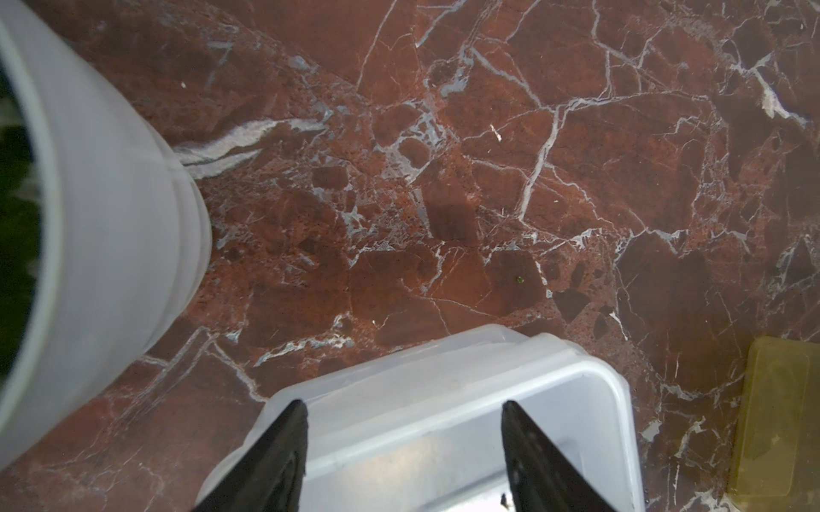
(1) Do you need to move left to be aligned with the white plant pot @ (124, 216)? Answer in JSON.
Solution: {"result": true}
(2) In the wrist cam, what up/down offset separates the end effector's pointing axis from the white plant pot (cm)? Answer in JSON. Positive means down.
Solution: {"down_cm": -6.6}
